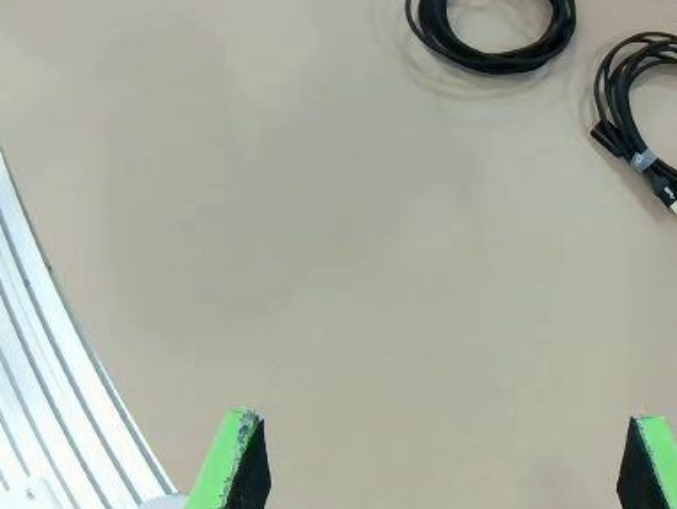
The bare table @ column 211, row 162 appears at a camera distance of 47.3 cm.
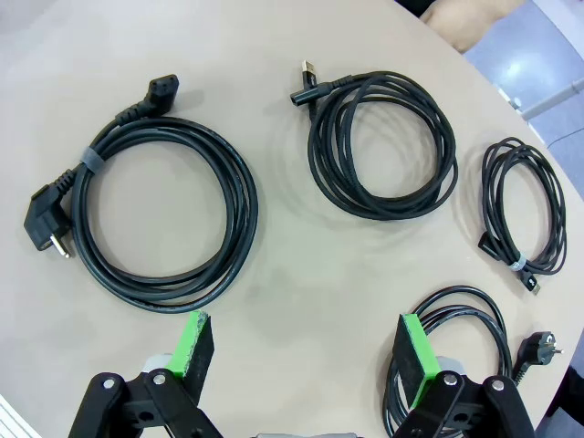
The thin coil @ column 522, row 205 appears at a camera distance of 30.6 cm.
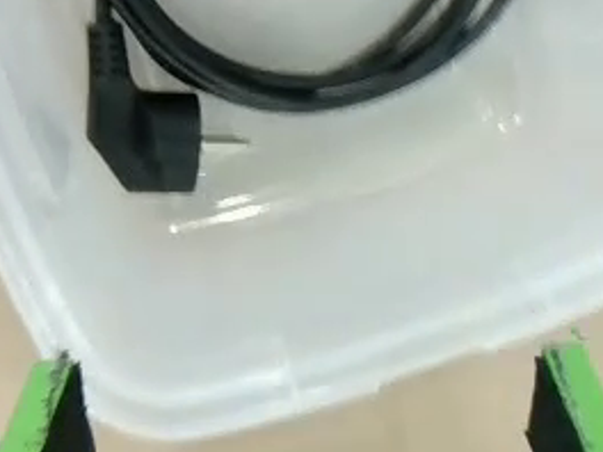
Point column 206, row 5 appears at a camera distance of 29.2 cm.
